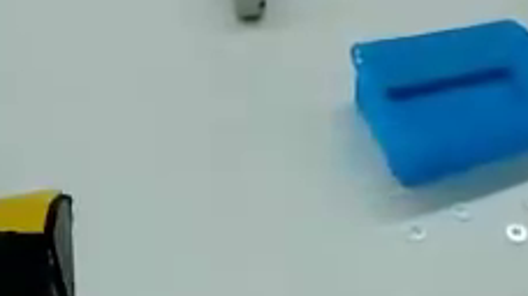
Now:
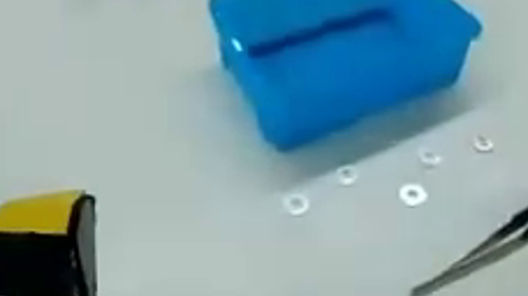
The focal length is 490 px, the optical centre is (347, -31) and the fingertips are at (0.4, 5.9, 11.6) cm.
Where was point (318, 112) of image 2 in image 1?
[440, 155]
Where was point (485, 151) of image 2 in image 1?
out of view
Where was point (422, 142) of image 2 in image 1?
out of view
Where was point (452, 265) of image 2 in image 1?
out of view
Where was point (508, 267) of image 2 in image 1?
out of view
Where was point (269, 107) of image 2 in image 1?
[397, 147]
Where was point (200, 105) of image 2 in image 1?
[330, 141]
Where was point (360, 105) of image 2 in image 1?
[478, 152]
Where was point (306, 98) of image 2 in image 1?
[432, 142]
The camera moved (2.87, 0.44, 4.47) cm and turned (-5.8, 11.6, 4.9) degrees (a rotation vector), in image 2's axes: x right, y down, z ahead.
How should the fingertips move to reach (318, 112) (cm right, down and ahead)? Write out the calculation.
Match in image 1: (440, 155)
Lens distortion: too large to triangulate
Depth by eye ≈ 29.5 cm
Right of the camera ≈ -1.8 cm
Down from the camera ≈ 8.9 cm
Offset = (right, down, depth) − fingertips = (-1.8, 8.9, 29.5) − (0.4, 5.9, 11.6) = (-2.2, 3.0, 17.9) cm
Between the fingers? no
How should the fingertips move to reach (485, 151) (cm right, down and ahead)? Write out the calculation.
Match in image 1: out of view, so can't triangulate
Depth by eye ≈ 30.8 cm
Right of the camera ≈ 9.4 cm
Down from the camera ≈ 12.4 cm
Offset = (right, down, depth) − fingertips = (9.4, 12.4, 30.8) − (0.4, 5.9, 11.6) = (9.0, 6.5, 19.2) cm
Between the fingers? no
